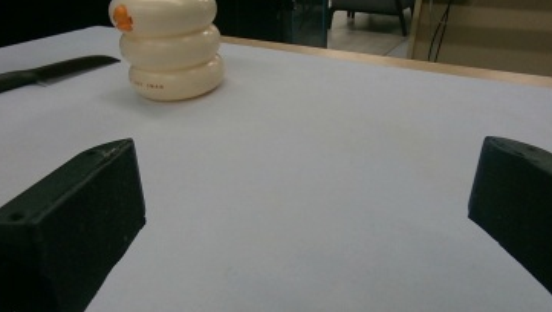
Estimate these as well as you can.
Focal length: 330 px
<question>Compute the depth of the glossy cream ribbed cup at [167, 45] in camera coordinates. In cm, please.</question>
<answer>The glossy cream ribbed cup at [167, 45] sits about 31.4 centimeters away.</answer>
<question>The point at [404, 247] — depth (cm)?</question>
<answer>Roughly 17.4 centimeters.</answer>
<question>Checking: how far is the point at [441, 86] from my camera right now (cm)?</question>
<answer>34.8 centimeters or so.</answer>
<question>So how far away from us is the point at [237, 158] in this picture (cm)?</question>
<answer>I'd say 25.4 centimeters.</answer>
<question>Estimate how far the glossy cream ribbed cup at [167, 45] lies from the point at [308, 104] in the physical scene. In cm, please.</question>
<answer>I get 14.5 centimeters.</answer>
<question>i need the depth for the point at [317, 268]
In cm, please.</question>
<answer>About 16.6 centimeters from the camera.</answer>
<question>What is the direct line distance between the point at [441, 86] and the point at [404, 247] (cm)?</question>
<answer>~23.9 centimeters</answer>
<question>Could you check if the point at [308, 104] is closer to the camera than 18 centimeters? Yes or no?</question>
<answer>no</answer>
